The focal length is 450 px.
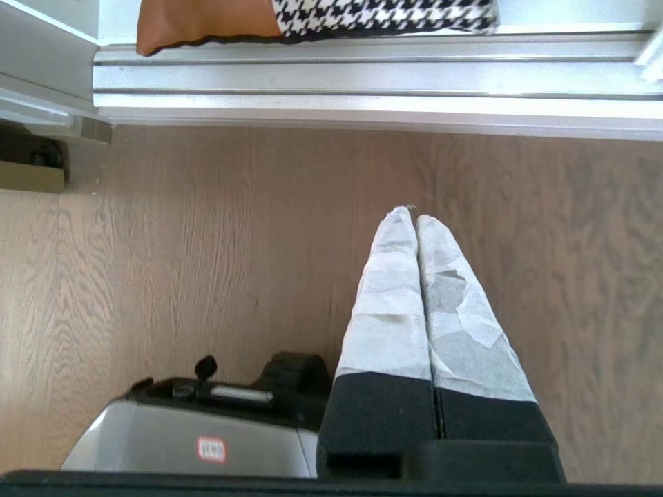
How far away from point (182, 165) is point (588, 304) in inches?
26.01

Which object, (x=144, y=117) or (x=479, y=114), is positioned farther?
(x=144, y=117)

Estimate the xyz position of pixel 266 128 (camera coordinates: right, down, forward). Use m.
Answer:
(-0.099, -0.189, 0.709)

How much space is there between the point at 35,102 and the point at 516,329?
752mm

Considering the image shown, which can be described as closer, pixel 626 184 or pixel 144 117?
pixel 626 184

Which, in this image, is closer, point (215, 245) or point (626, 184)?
point (626, 184)

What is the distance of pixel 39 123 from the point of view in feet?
2.458

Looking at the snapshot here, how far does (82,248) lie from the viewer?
84.8 cm

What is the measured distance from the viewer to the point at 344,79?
1.921ft

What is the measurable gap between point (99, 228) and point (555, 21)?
31.01 inches

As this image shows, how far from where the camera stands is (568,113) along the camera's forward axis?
495 millimetres

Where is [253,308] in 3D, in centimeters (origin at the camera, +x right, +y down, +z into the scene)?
(-12.4, 9.7, 73.3)

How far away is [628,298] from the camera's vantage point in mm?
543

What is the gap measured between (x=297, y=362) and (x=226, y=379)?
21.1 cm

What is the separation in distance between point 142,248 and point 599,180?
729 mm

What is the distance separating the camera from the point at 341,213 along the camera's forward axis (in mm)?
674

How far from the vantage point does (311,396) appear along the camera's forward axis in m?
0.485

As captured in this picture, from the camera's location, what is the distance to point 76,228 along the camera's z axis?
85.1 cm

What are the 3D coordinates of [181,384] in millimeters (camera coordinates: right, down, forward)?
(-169, 156, 523)

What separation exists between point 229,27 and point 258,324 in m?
0.431

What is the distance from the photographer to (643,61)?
1.457 feet
